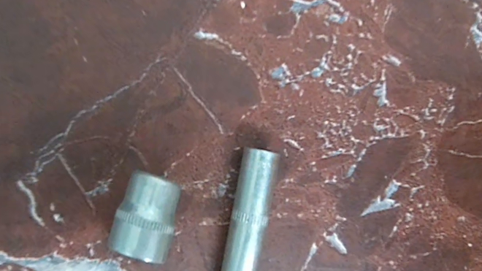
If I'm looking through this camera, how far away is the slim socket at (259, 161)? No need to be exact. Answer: 0.15 meters
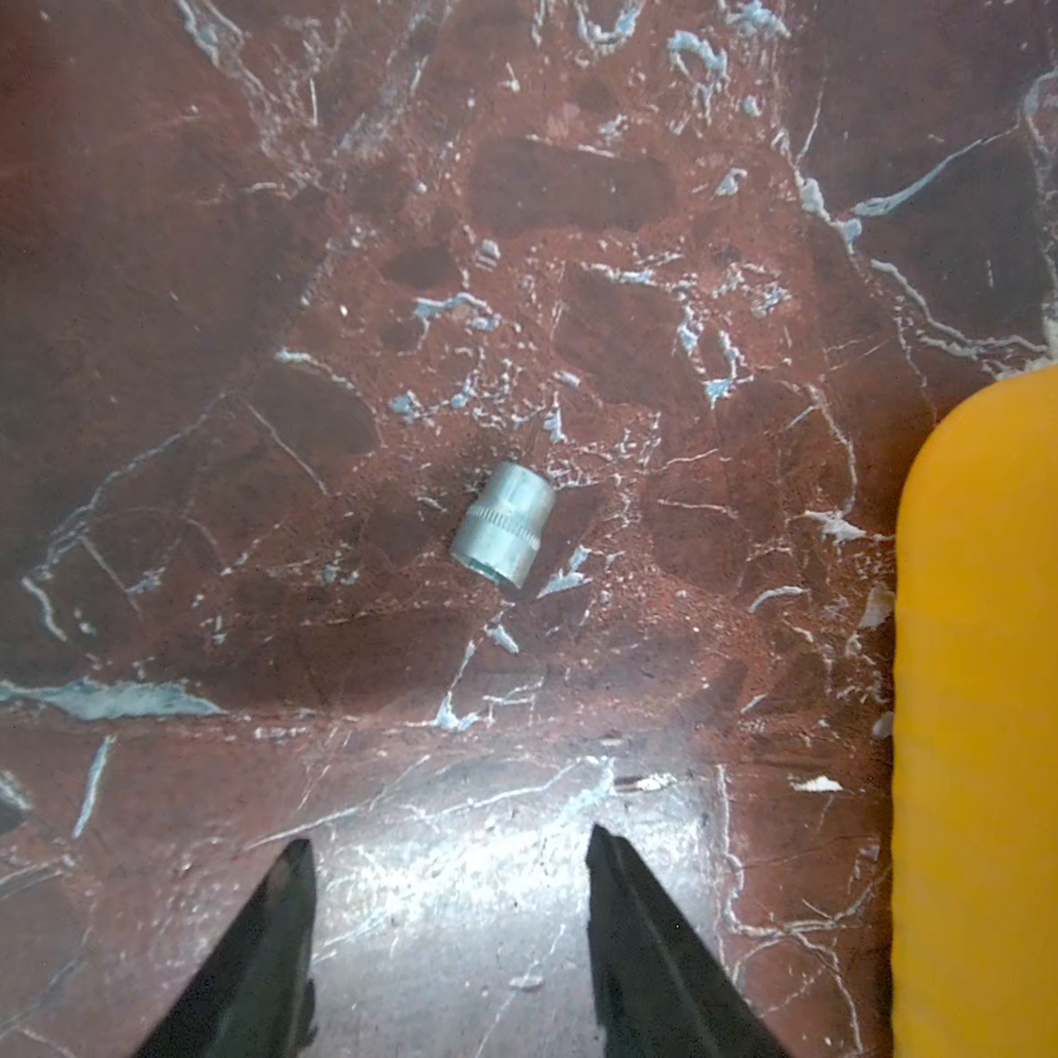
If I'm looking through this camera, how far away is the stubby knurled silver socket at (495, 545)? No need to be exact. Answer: 0.13 meters
